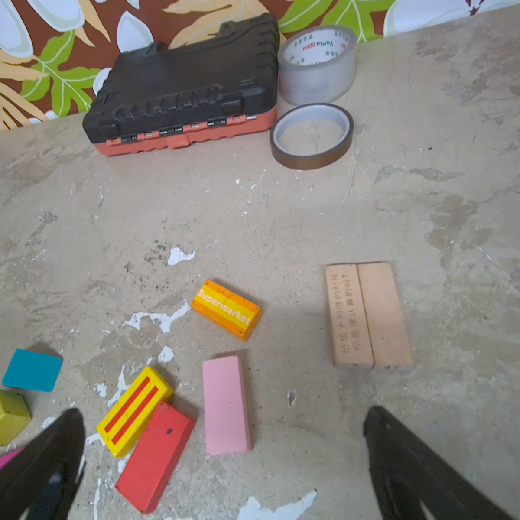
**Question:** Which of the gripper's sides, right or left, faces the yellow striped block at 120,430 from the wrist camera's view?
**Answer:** left

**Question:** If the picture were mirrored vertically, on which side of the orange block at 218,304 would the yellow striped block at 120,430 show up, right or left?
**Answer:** left

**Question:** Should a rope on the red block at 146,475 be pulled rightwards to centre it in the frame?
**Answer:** yes

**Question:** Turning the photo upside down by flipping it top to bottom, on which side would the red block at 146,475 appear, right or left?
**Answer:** left

